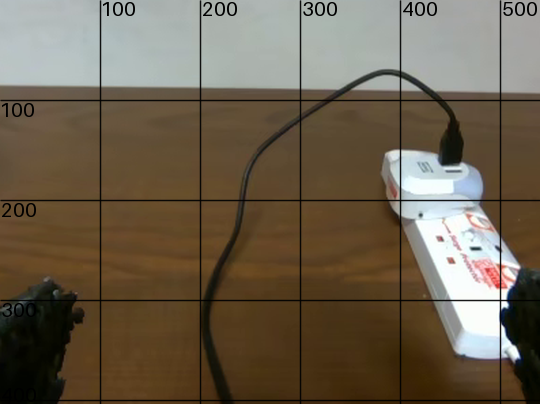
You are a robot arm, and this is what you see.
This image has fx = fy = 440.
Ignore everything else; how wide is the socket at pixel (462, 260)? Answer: 0.063 metres wide.
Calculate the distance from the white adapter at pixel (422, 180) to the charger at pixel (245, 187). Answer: approx 0.154 metres
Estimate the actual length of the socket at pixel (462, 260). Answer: I'd guess 0.101 metres.
